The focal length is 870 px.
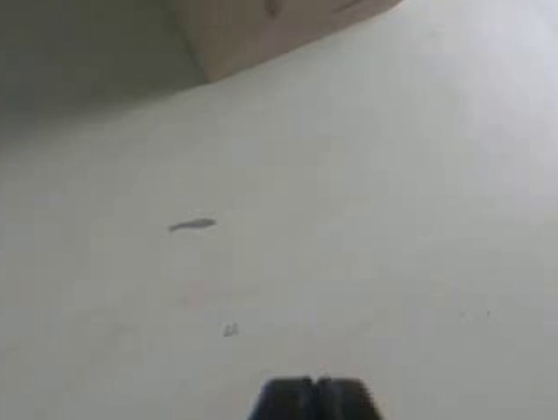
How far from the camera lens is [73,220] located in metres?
0.23

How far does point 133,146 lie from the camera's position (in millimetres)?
247

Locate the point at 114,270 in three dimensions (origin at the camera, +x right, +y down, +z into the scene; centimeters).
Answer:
(-4.4, 1.6, 23.7)

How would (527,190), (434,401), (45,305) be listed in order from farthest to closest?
(527,190)
(434,401)
(45,305)

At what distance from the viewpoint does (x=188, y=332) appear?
0.24 meters

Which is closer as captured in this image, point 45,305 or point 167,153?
point 45,305

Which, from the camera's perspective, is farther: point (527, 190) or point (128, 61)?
point (527, 190)

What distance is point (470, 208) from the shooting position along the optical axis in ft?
0.96

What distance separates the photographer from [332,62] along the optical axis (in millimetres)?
282

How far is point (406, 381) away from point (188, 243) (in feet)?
0.27

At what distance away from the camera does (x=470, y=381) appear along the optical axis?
278 millimetres

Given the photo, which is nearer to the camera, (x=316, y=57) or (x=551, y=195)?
(x=316, y=57)

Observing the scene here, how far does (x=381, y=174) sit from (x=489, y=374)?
0.07 metres

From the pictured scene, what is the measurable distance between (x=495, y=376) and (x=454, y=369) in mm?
16

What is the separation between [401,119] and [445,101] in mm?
20

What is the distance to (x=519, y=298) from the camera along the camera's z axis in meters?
0.29

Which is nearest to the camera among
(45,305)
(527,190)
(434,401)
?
(45,305)

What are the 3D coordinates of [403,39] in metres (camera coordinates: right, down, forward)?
(0.042, -0.058, 0.296)

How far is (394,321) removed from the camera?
270 mm

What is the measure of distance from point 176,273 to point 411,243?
0.263 ft

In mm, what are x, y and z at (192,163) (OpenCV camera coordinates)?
(-25, -13, 253)

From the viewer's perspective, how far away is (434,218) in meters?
0.29

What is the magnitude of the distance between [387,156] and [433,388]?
0.07m
